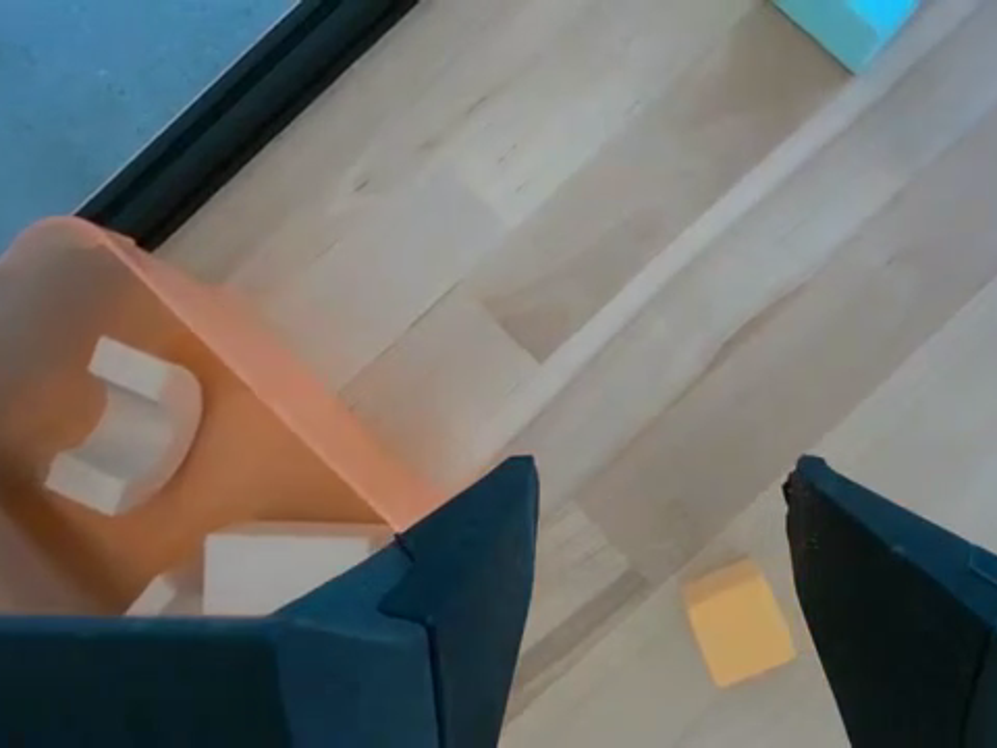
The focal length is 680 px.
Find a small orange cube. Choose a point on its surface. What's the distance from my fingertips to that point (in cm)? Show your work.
Where the fingertips would meet: pixel (658, 499), depth ≈ 11.0 cm
Small orange cube: pixel (734, 622), depth ≈ 23.1 cm
Forward = object depth - fingertip depth = 23.1 - 11.0 = 12.1 cm
Right of the fingertips ≈ 3.8 cm
Down from the fingertips ≈ 6.4 cm
Straight-line distance = √(forward² + right² + down²) = √(12.1² + 3.8² + 6.4²) = 14.2 cm
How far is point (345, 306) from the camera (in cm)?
28.0
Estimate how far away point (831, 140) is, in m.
0.270
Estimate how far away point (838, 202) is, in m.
0.268
